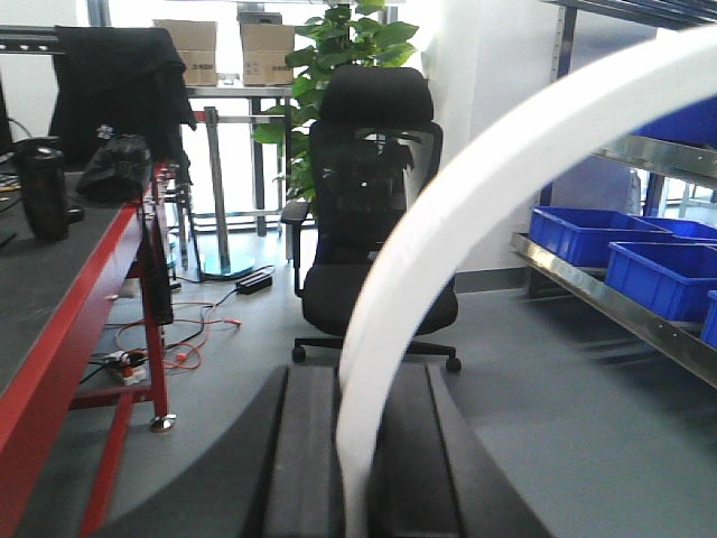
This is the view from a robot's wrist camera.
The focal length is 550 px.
**Question:** What would you say the width of the black bag is? Roughly is fine.
**Answer:** 14 cm.

**Question:** How far does the white PVC pipe lie from the point of view of this shot? Roughly is fine.
**Answer:** 7 cm.

**Question:** From the camera's point of view, is the dark bottle or the black bag farther away?
**Answer:** The black bag.

